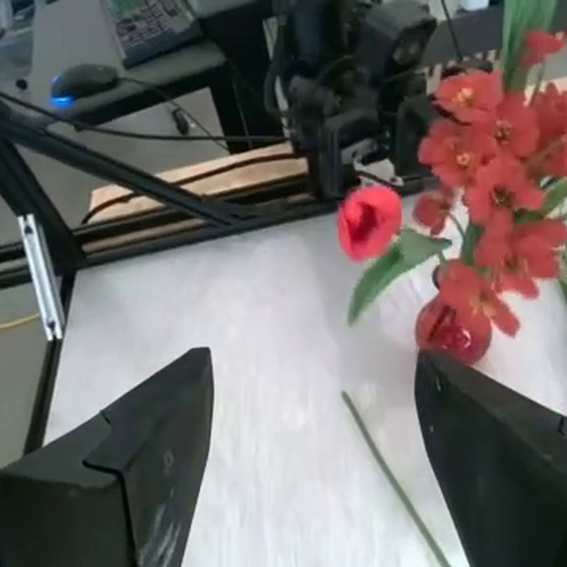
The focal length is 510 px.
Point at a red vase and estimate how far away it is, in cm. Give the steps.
Position in the image: (443, 336)
Endpoints: (417, 315), (483, 355)
Span in the image = sqrt((483 - 417)^2 + (355 - 315)^2) = 77 px
Physical span: about 6.9 cm
Depth = focal length * physical span / span in the image = 510 * 6.9 / 77 = 45.7 cm
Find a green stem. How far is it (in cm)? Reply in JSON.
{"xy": [348, 402], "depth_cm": 48.7}
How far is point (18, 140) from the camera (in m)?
0.537
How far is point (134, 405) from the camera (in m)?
0.076
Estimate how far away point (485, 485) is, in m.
0.077
